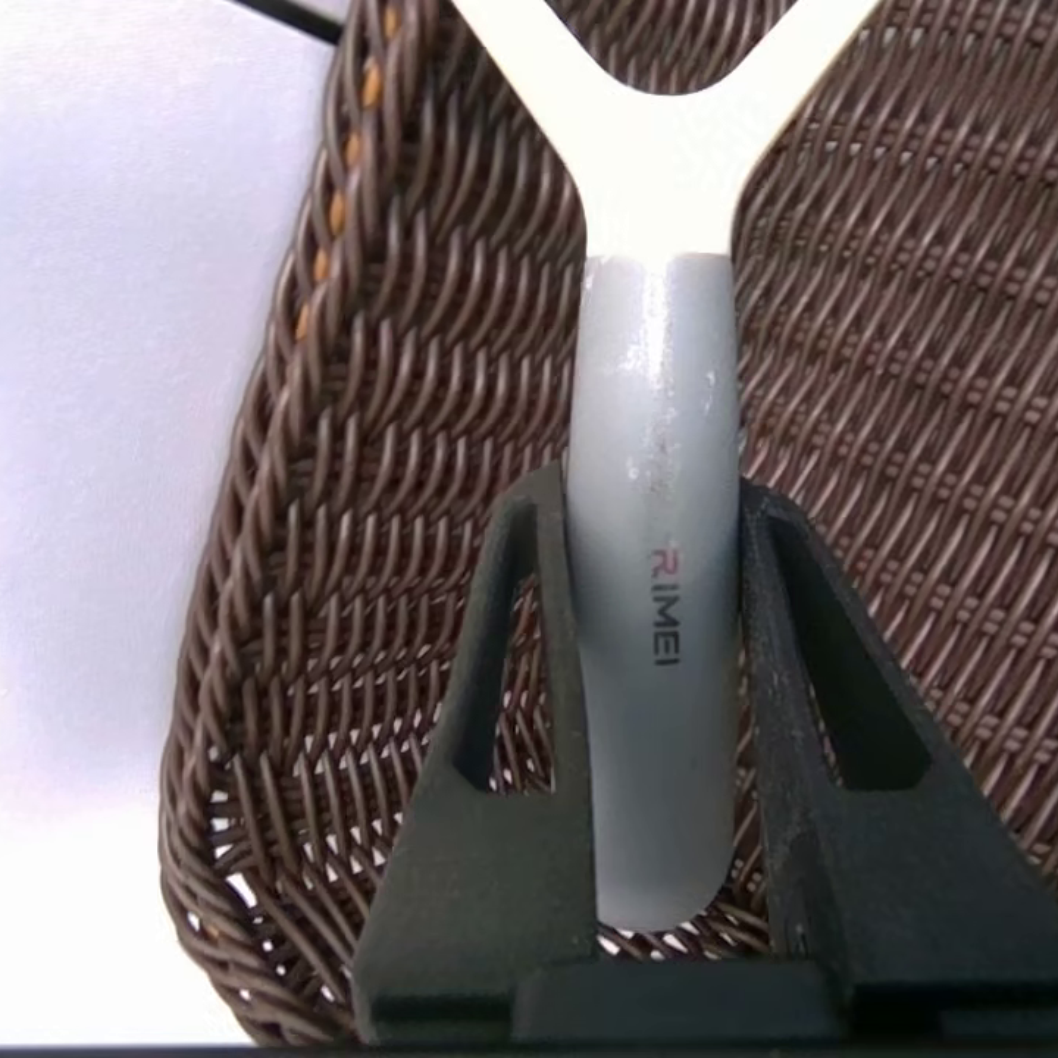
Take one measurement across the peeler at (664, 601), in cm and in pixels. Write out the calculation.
Physical span: about 12.4 cm
Edges: (664, 96), (664, 927)
Span in the image = 927 - 96 = 831 px
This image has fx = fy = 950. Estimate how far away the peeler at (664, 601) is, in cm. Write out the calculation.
Distance from the camera = focal length * physical span / span in the image = 950 * 12.4 / 831 = 14.2 cm
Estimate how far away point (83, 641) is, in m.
0.19
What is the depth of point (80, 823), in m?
0.21
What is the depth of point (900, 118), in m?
0.20
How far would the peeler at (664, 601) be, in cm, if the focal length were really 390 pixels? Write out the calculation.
Distance from the camera = focal length * physical span / span in the image = 390 * 12.4 / 831 = 5.8 cm
